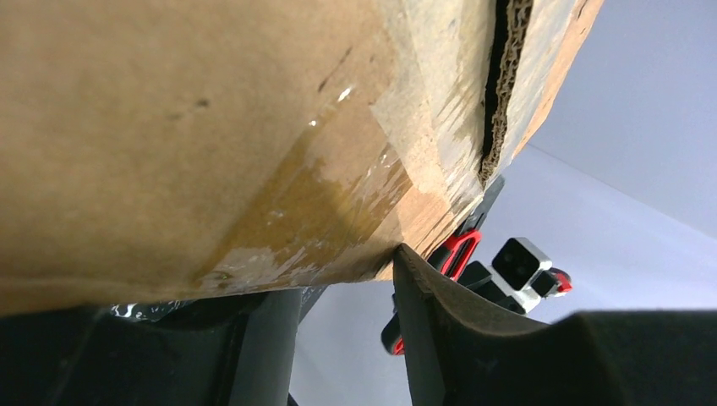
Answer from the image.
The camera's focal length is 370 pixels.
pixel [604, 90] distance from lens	66 cm
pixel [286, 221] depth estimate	7 cm
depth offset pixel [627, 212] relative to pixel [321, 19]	76 cm
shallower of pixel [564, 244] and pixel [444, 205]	pixel [444, 205]
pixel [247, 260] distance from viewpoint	7 cm
